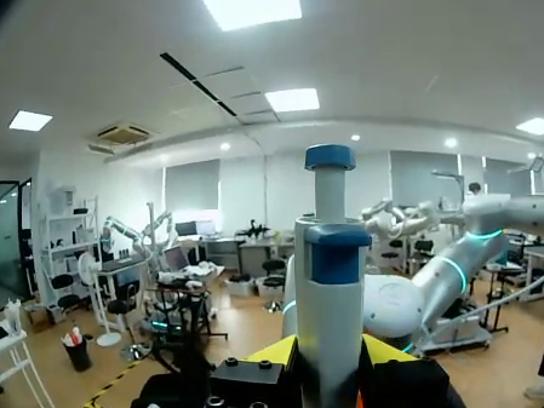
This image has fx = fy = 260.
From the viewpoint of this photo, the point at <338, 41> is 1.78 m away.
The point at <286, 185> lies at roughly 5.28 m from the camera.
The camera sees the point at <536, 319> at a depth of 1.50 m.
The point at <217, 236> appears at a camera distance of 5.57 m.
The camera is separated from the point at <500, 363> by 1.12 m.
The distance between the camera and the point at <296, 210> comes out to 5.20 m.
